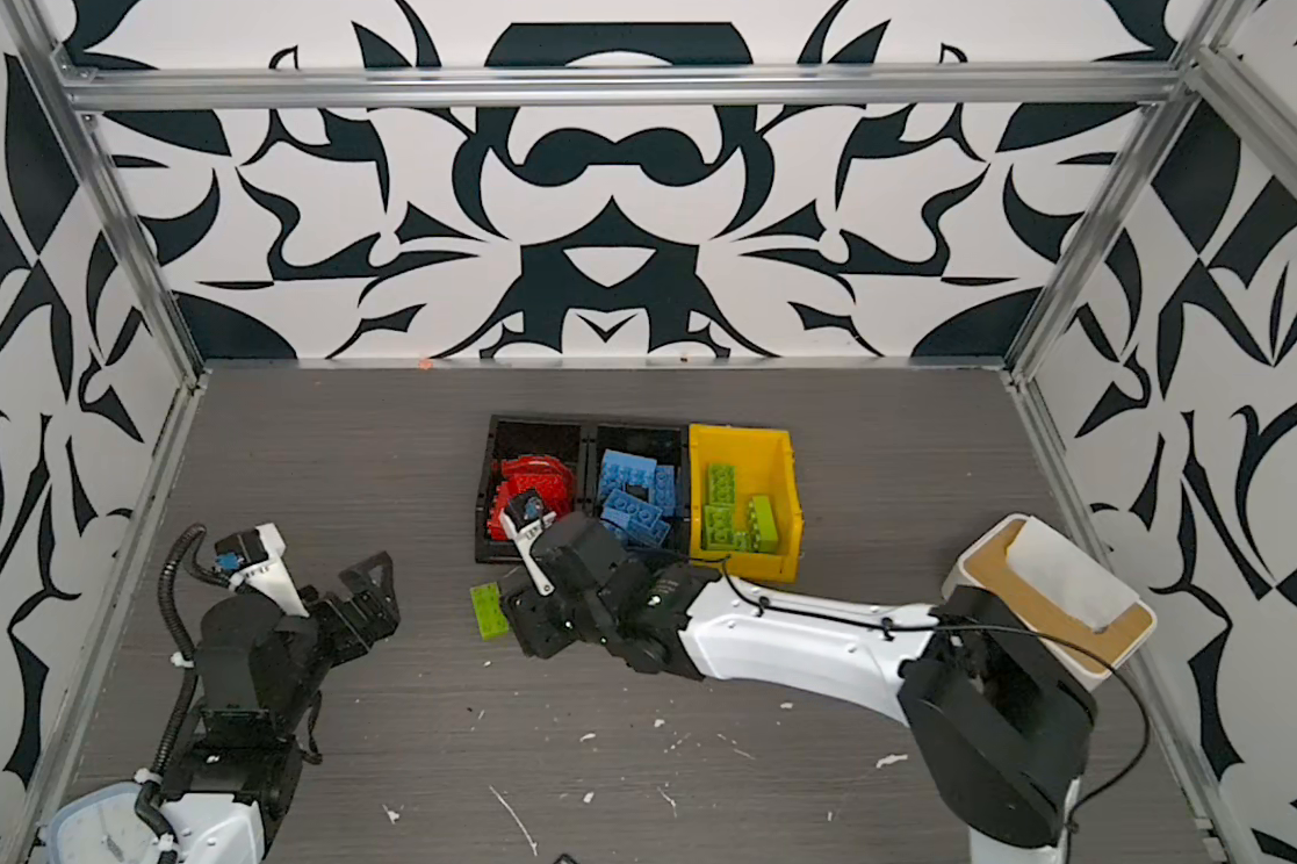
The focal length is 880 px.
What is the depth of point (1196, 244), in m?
0.957
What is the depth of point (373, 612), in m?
0.762
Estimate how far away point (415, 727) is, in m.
0.924
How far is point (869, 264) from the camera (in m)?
1.173
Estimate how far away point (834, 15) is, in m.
0.919
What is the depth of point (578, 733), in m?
0.904
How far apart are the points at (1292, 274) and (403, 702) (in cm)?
96.2
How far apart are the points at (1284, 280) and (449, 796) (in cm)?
94.5
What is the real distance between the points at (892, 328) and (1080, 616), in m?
0.480
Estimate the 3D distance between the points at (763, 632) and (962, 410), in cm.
79.4
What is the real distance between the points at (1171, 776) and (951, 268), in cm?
65.3
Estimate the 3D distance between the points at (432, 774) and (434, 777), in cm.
0.5
